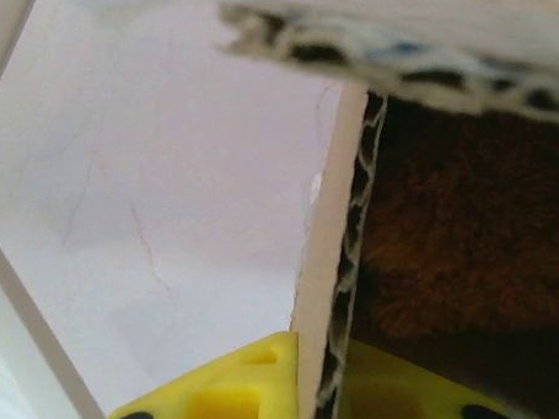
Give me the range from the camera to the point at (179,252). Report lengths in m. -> around 0.426 m
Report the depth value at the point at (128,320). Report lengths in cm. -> around 47.8 cm
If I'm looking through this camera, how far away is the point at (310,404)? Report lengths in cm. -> around 6.5 cm
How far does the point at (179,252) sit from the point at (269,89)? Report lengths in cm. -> around 16.6 cm
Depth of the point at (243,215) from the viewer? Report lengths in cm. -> around 38.3 cm
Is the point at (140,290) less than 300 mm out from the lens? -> no
